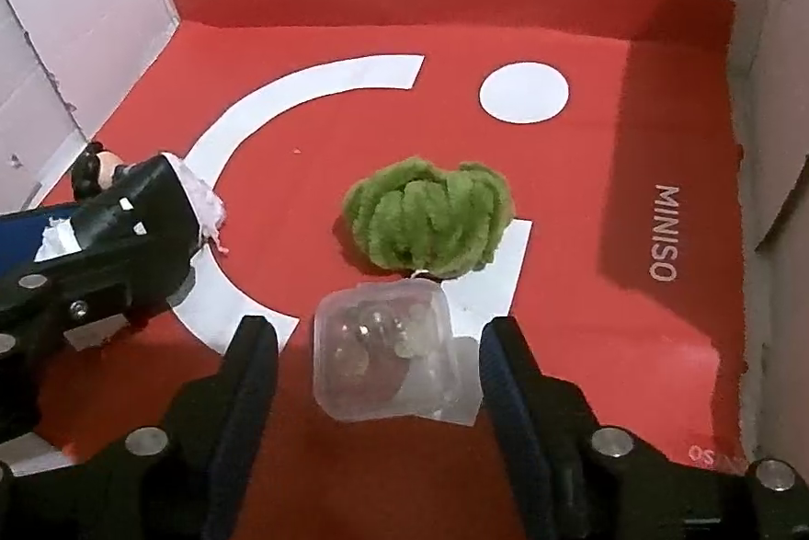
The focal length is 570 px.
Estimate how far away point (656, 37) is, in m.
0.192
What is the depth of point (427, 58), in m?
0.221
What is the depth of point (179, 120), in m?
0.228
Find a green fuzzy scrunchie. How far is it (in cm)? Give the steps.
Pixel: (416, 217)
Opposite edges: (343, 211), (506, 224)
Apparent size = sqrt((506 - 343)**2 + (224 - 211)**2) = 164 px
Actual size ~ 4.4 cm
Depth = focal length * actual size / apparent size = 570 * 4.4 / 164 = 15.3 cm
